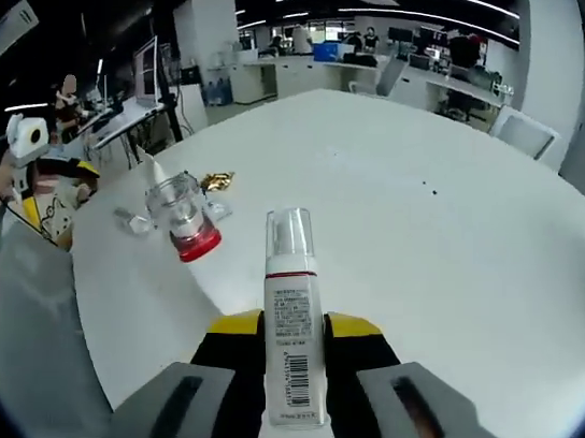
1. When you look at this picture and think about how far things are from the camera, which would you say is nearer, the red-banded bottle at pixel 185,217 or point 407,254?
The red-banded bottle at pixel 185,217.
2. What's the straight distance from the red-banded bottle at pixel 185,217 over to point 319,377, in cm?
13cm.
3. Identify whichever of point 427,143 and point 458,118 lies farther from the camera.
Point 458,118.
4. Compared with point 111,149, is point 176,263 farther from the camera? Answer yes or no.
No.
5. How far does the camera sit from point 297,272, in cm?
11cm.
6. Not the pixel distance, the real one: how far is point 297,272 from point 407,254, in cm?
23cm.
